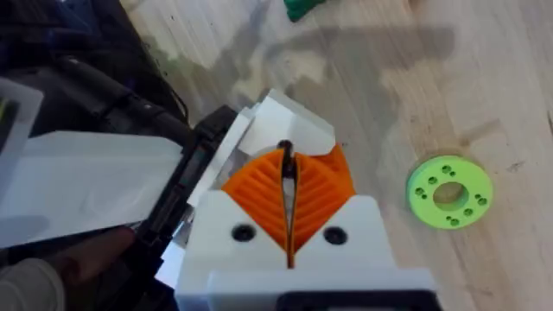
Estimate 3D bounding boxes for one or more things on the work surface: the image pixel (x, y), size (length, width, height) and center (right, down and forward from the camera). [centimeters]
green plastic ring: [476, 198], [9.3, 8.5, 1.8], [20.0, 4.2, 37.0] cm

